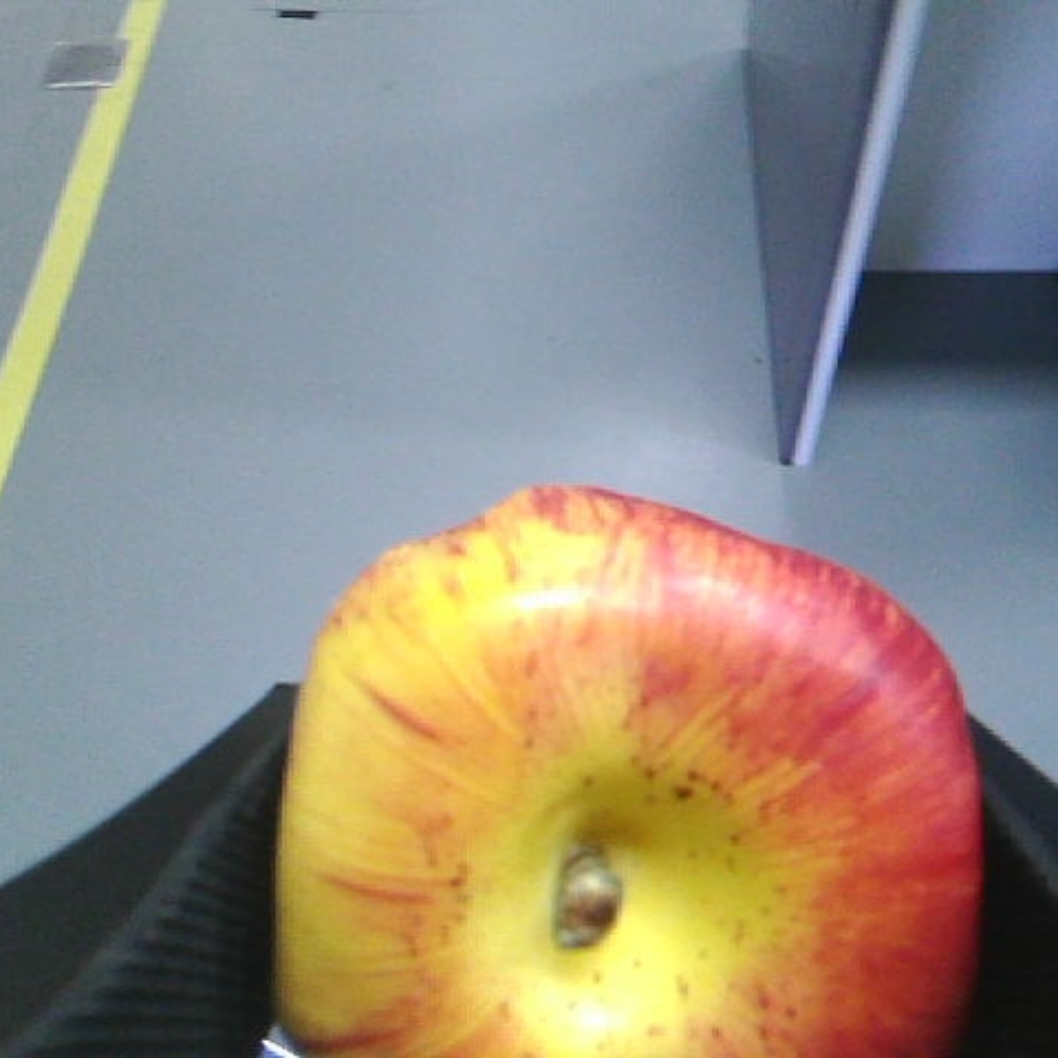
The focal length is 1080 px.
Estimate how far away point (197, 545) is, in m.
1.321
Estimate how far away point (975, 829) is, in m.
0.101
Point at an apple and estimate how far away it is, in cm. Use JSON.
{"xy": [633, 781], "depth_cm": 10.3}
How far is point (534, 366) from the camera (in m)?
1.445
